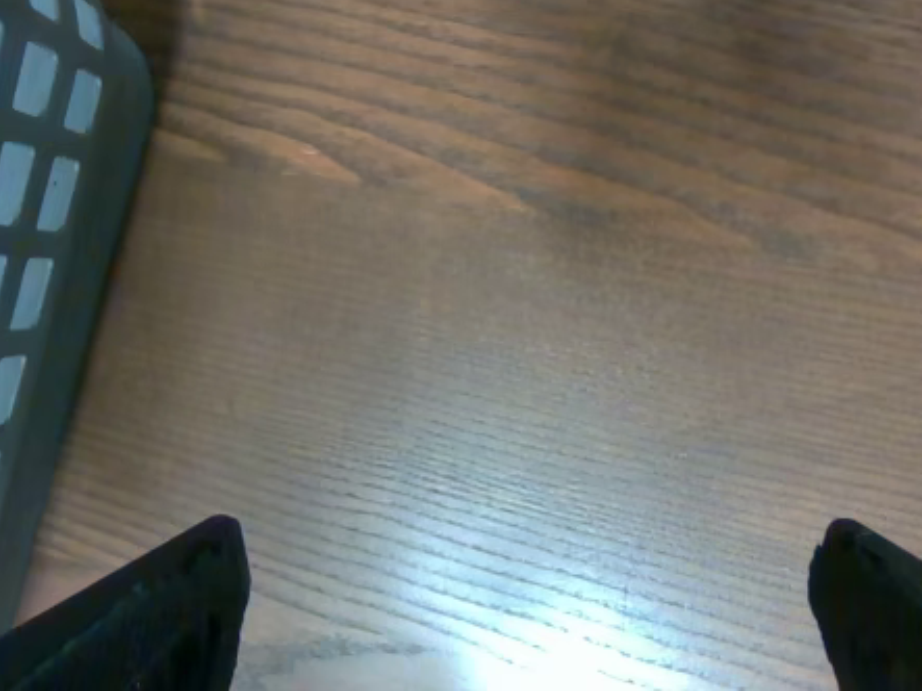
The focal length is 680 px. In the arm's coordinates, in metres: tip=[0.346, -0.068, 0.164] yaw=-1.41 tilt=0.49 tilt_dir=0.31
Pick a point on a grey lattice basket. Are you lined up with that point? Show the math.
Grey lattice basket: at (1, 73)
Where the gripper would land: (558, 415)
Error right in the image: about -0.163 m
Error up in the image: about 0.108 m
Image right, in the arm's axes = (cos(yaw), sin(yaw)) = (cos(-1.41), sin(-1.41)) = (0.160, -0.987)
Image up, in the arm's axes = (-sin(yaw), cos(yaw)) = (0.987, 0.160)
Move = error right * image right + error up * image up = -0.163 * (0.160, -0.987) + 0.108 * (0.987, 0.160) = (0.081, 0.178) m
Target = tip + move = (0.346, -0.068) + (0.081, 0.178) = (0.427, 0.110) m
Distance to move = sqrt(0.081^2 + 0.178^2) = 0.196 m
Lined up (within 0.02 m)? 0.196 >= 0.02, so no
